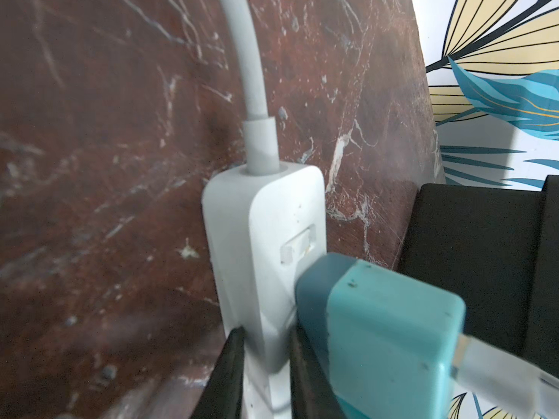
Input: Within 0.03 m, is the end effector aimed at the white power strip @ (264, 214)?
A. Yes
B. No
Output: B. No
